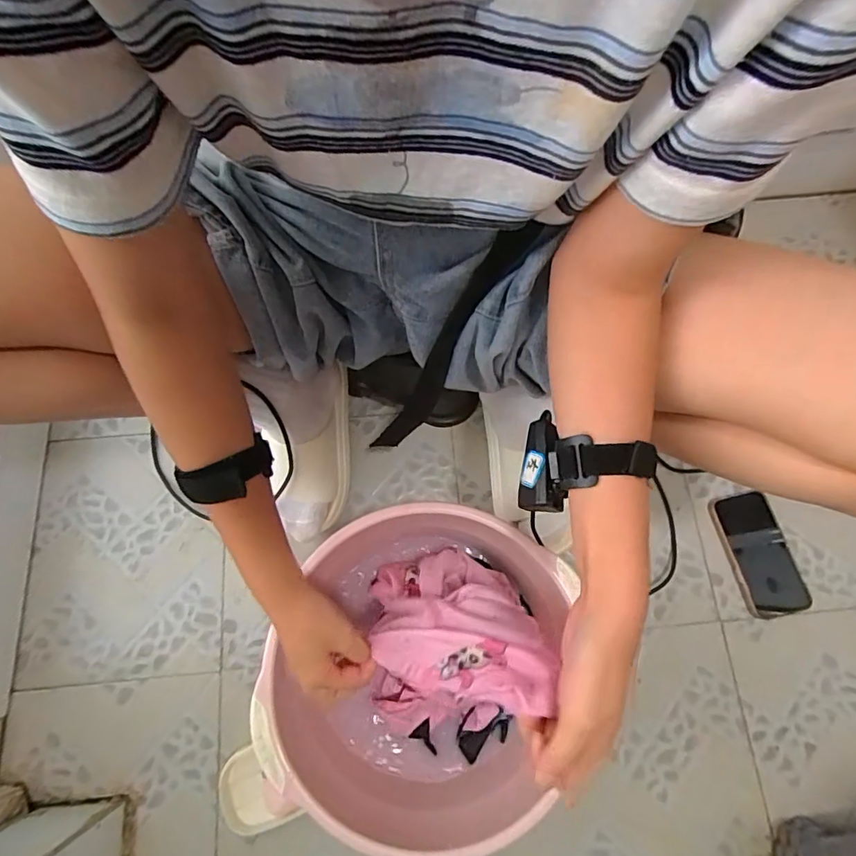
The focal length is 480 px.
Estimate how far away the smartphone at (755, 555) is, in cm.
60.2
